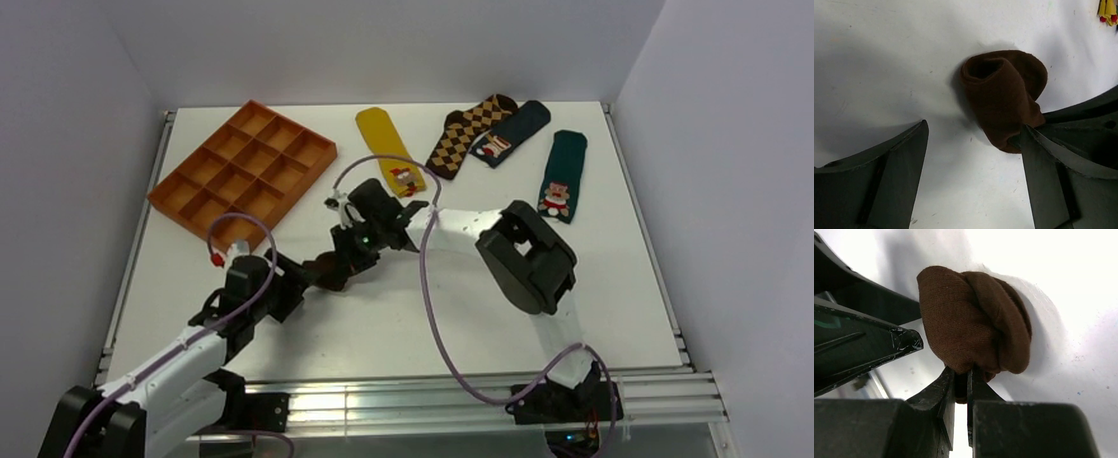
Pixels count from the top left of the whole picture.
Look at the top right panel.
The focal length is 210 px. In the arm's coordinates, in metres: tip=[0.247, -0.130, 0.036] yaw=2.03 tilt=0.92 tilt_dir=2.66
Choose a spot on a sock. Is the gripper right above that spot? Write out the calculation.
Sock: pixel (1001, 99)
Where the gripper would land: (949, 115)
Offset right in the image ~ 0.020 m
Offset up in the image ~ 0.018 m
Image right, in the arm's axes = (cos(yaw), sin(yaw)) = (cos(2.03), sin(2.03)) = (-0.443, 0.896)
Image up, in the arm's axes = (-sin(yaw), cos(yaw)) = (-0.896, -0.443)
Move = offset right * image right + offset up * image up = 0.020 * (-0.443, 0.896) + 0.018 * (-0.896, -0.443) = (-0.025, 0.010) m
New position = tip + move = (0.247, -0.130) + (-0.025, 0.010) = (0.222, -0.120) m
Length of the move = sqrt((-0.025)**2 + 0.010**2) = 0.027 m
Lined up (within 0.02 m)? 0.027 >= 0.02, so no
